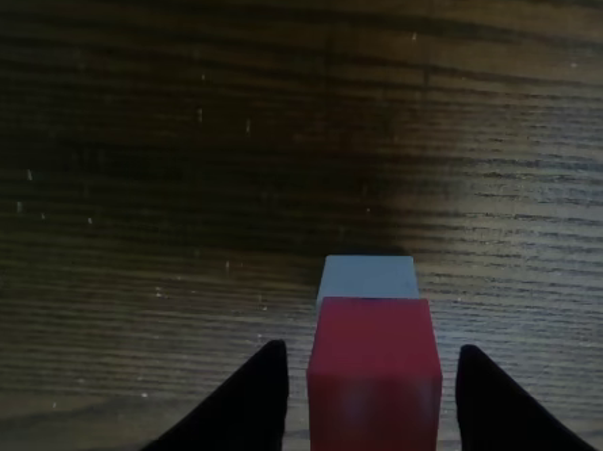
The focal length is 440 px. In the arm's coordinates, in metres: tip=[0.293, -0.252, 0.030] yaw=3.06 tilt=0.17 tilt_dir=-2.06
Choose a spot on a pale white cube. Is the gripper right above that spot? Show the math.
Pale white cube: pixel (369, 278)
Spot straight below the gripper: (366, 370)
Offset right in the picture ~ 0.000 m
Offset up in the picture ~ 0.009 m
Picture right, in the arm's axes = (cos(yaw), sin(yaw)) = (cos(3.06), sin(3.06)) = (-0.997, 0.082)
Picture up, in the arm's axes = (-sin(yaw), cos(yaw)) = (-0.082, -0.997)
Move = offset right * picture right + offset up * picture up = 0.000 * (-0.997, 0.082) + 0.009 * (-0.082, -0.997) = (-0.001, -0.009) m
New position = tip + move = (0.293, -0.252) + (-0.001, -0.009) = (0.292, -0.261) m
Distance to move = sqrt((-0.001)**2 + (-0.009)**2) = 0.009 m
Lined up (within 0.02 m)? 0.009 < 0.02, so yes
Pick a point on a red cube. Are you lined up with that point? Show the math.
Red cube: pixel (373, 373)
Spot straight below the gripper: (366, 370)
Offset right in the picture ~ 0.001 m
Offset up in the picture ~ 0.008 m
Picture right, in the arm's axes = (cos(yaw), sin(yaw)) = (cos(3.06), sin(3.06)) = (-0.997, 0.082)
Picture up, in the arm's axes = (-sin(yaw), cos(yaw)) = (-0.082, -0.997)
Move = offset right * picture right + offset up * picture up = 0.001 * (-0.997, 0.082) + 0.008 * (-0.082, -0.997) = (-0.002, -0.008) m
New position = tip + move = (0.293, -0.252) + (-0.002, -0.008) = (0.291, -0.260) m
Distance to move = sqrt((-0.002)**2 + (-0.008)**2) = 0.008 m
Lined up (within 0.02 m)? 0.008 < 0.02, so yes
